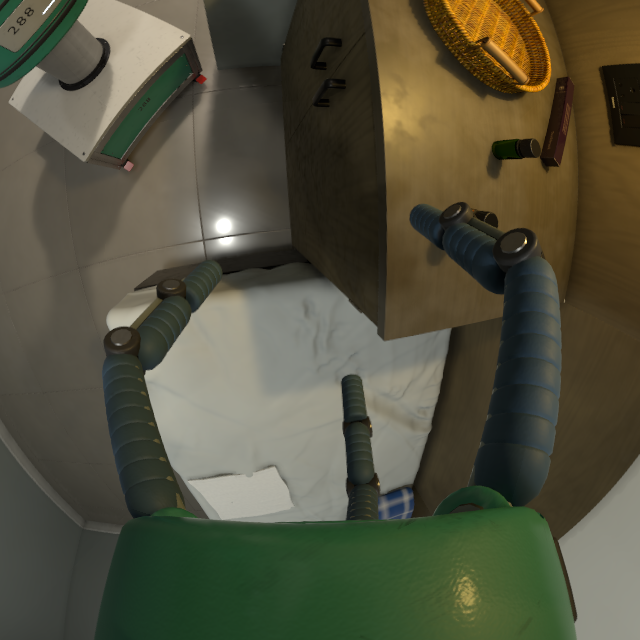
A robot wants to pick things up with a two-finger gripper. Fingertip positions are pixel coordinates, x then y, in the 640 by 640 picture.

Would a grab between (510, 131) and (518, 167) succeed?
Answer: Yes

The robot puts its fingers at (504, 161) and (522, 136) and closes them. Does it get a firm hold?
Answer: Yes

